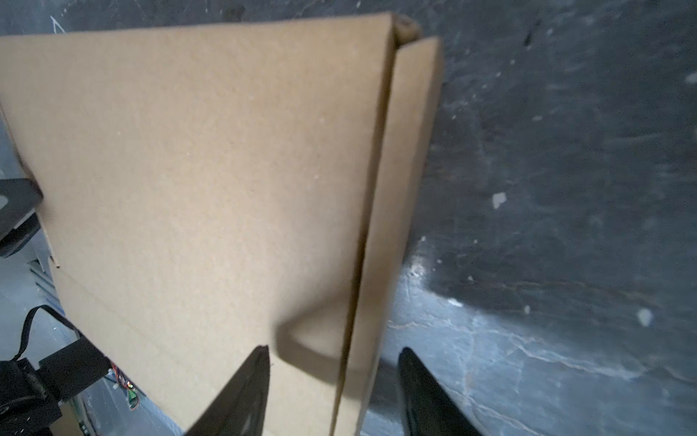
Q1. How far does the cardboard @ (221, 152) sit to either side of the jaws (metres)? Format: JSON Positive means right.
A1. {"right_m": -0.04}

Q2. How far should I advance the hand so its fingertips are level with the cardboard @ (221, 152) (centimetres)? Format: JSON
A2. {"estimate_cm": 2}

